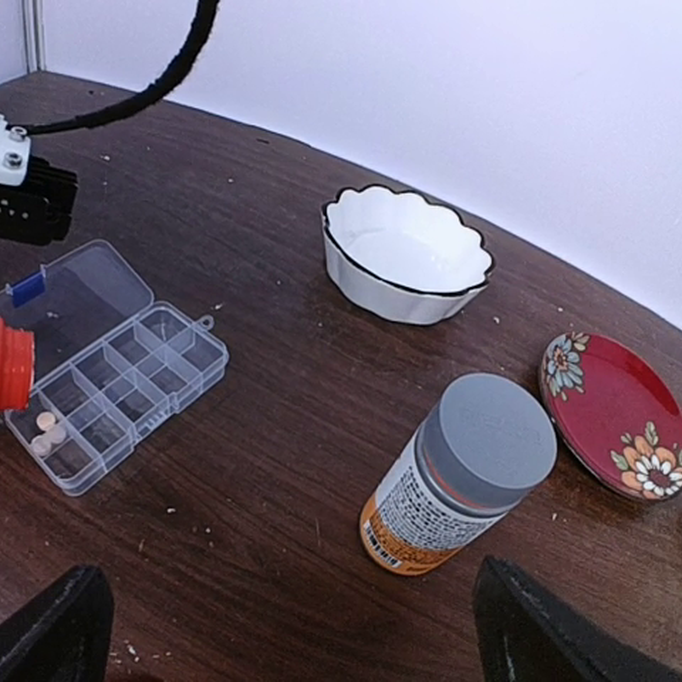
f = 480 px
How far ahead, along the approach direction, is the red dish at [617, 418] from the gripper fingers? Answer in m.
0.199
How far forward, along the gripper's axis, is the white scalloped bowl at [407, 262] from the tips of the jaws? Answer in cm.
32.4
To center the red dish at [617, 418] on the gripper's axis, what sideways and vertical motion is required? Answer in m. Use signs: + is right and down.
0.257, 0.096
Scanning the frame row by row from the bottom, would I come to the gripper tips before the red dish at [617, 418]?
yes
